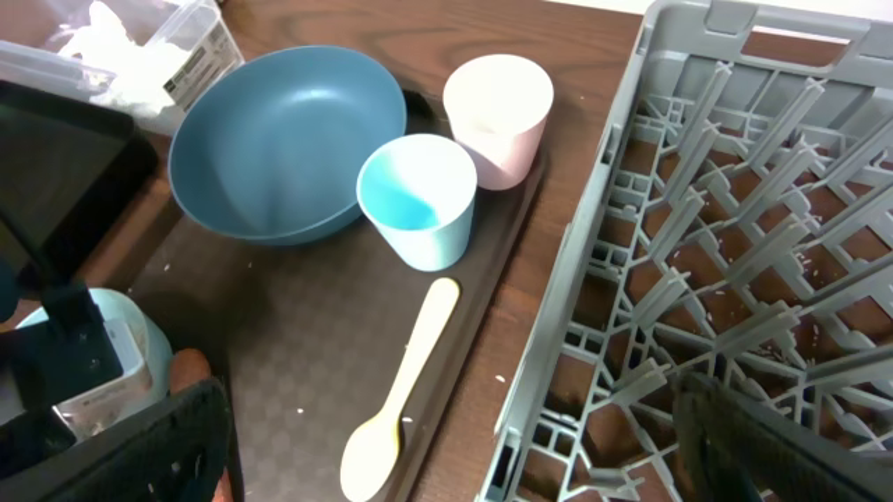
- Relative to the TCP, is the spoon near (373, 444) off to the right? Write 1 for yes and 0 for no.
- 0
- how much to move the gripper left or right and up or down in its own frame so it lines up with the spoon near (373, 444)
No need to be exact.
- Left: 0.05 metres and down: 0.17 metres.
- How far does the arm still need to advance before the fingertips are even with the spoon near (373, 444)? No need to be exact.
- About 0.14 metres.
